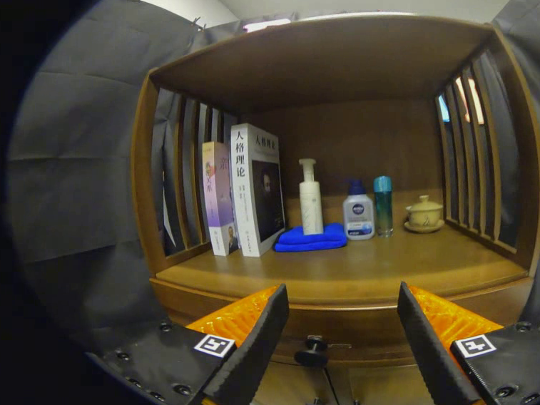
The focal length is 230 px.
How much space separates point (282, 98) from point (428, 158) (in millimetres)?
384

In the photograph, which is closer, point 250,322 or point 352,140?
point 250,322

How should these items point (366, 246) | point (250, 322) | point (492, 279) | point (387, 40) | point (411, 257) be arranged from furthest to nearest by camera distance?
point (366, 246) > point (411, 257) > point (387, 40) > point (492, 279) > point (250, 322)

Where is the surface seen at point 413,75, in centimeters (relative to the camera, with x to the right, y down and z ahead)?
(24.5, -28.1, 31.5)

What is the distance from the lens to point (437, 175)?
445 mm

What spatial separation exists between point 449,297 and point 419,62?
1.349ft

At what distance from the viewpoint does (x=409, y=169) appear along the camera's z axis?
0.471 meters

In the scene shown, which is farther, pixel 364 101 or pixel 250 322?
pixel 364 101

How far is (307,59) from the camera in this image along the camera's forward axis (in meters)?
0.304

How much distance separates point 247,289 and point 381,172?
0.418 meters

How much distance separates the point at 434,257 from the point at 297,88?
44.2cm

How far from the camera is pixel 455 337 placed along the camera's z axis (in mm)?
59

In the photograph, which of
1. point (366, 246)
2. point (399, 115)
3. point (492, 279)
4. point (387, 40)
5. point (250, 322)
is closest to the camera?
point (250, 322)

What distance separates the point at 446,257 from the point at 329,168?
1.172ft

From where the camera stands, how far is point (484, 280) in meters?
0.164

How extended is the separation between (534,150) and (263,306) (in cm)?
31.1

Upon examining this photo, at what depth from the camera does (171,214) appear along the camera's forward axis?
0.878 meters

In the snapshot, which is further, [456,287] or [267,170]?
[267,170]

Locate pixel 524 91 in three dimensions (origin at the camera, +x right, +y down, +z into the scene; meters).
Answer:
(0.268, -0.152, 0.110)

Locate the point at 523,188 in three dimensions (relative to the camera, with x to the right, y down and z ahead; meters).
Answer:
(0.280, -0.016, 0.146)

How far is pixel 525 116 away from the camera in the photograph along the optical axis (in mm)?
122

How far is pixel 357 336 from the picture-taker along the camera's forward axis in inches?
8.04

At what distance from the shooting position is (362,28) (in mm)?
204
